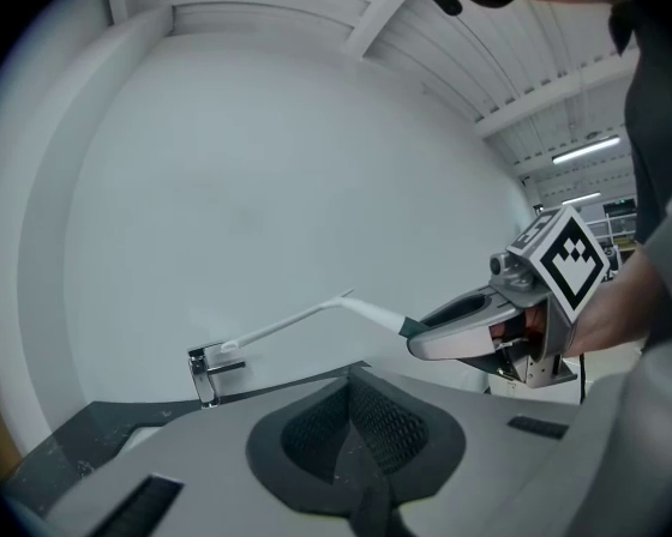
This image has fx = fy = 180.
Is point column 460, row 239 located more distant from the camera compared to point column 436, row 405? Yes.
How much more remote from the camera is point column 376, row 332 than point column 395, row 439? Approx. 600 mm.
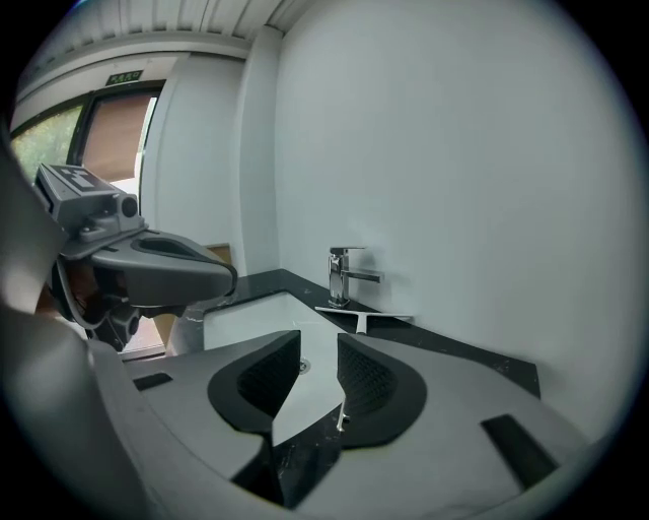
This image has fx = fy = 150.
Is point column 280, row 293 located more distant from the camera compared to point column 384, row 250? Yes.
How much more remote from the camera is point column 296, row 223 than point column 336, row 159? Approx. 233 mm.
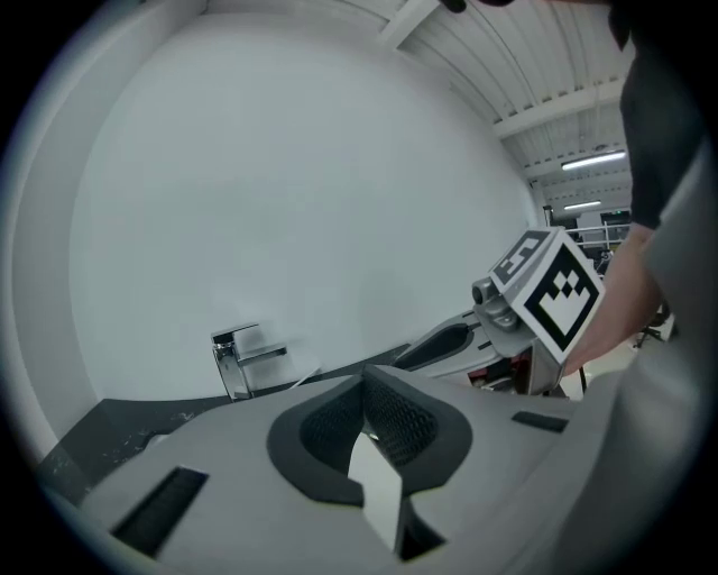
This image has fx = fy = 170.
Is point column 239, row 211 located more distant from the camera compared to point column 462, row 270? No.
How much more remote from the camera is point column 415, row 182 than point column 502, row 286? Approx. 466 mm.
